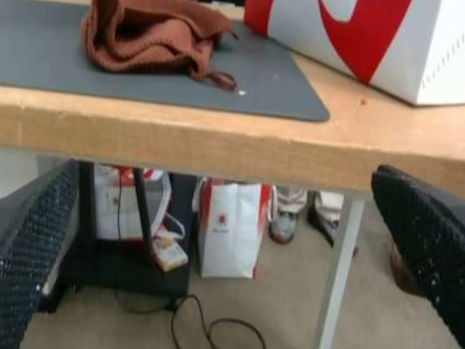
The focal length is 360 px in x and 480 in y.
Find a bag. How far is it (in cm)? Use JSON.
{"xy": [233, 209], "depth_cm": 131.1}
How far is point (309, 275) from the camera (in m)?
1.447
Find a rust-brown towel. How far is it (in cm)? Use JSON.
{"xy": [131, 32], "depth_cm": 36.2}
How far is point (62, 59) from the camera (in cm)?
33.3
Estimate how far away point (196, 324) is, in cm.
121.1
